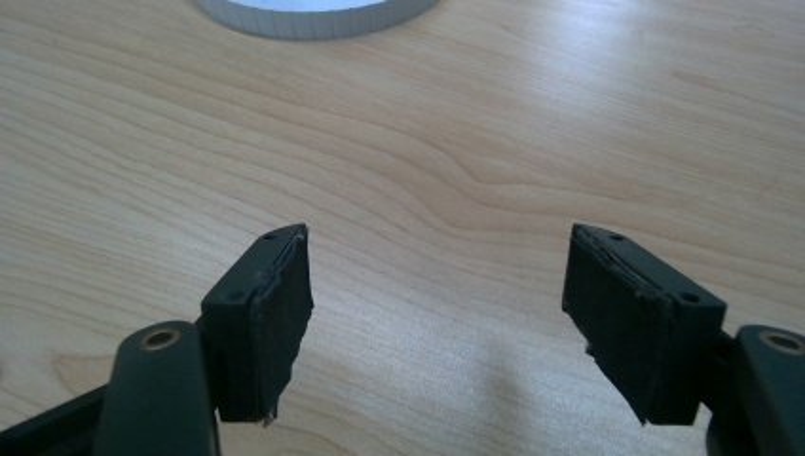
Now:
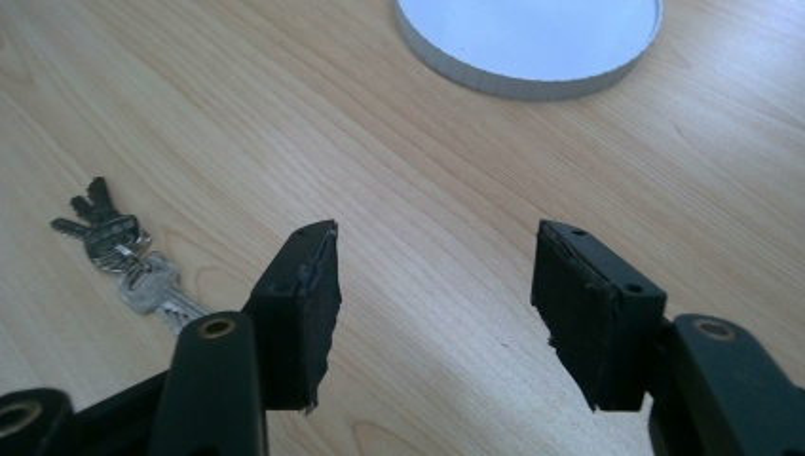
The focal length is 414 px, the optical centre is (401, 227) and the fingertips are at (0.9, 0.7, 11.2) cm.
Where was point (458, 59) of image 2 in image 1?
[262, 8]
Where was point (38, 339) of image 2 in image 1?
out of view
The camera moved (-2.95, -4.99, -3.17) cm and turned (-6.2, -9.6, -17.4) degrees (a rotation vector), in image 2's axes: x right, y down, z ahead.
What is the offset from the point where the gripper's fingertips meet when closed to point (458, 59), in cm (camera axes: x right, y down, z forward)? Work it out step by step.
Same point in image 1: (262, 8)
Lens distortion: small
With the camera's turn undone = (262, 8) rotated by (6.2, 9.6, 17.4) degrees = (408, -68)
Disparity in y = -68 − 59 = -127 px
Pixels from centre = -68 − 227 = -295 px
Depth = (focal length × move down − pixels from centre × move ahead) ÷ disparity = (414 × (-4.99) − (-295) × (-3.17)) ÷ (-127) = (-2065.86 − 935.15) ÷ (-127) = -3001.01 ÷ (-127) = 23.6 cm
Right of the camera = (x − centre x) × depth ÷ focal length = (458 − 401) × 23.6 ÷ 414 = 3.2 cm
Down from the camera = (y − centre y) × depth ÷ focal length = (59 − 227) × 23.6 ÷ 414 = -9.6 cm
Offset = (right, down, depth) − fingertips = (3.2, -9.6, 23.6) − (0.9, 0.7, 11.2) = (2.3, -10.3, 12.4) cm
Would closing now pinch that exact spot? no
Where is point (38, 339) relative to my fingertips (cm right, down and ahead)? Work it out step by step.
Same point in image 1: out of view, so can't triangulate
Depth by eye ≈ 17.9 cm
Right of the camera = (x − centre x) × depth ÷ focal length = (38 − 401) × 17.9 ÷ 414 = -15.7 cm
Down from the camera = (y − centre y) × depth ÷ focal length = (339 − 227) × 17.9 ÷ 414 = 4.8 cm
Offset = (right, down, depth) − fingertips = (-15.7, 4.8, 17.9) − (0.9, 0.7, 11.2) = (-16.6, 4.1, 6.7) cm
Would closing now pinch that exact spot? no
